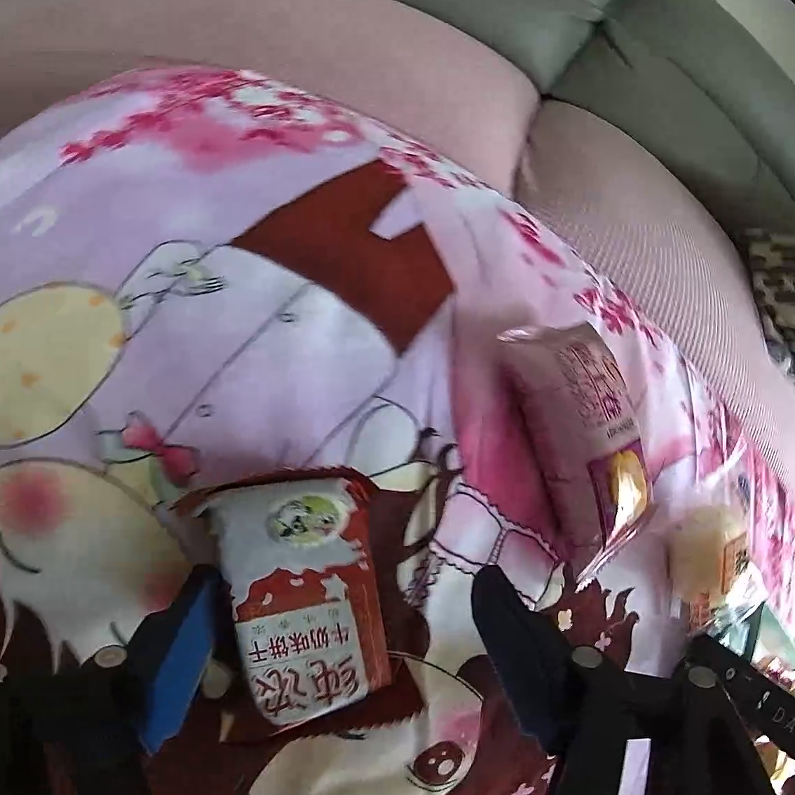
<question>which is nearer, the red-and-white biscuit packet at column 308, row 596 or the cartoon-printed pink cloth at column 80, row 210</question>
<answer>red-and-white biscuit packet</answer>
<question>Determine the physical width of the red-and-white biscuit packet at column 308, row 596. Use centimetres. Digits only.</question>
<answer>3.8</answer>
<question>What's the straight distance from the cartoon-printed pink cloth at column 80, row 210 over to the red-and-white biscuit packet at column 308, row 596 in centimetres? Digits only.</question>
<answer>16.6</answer>
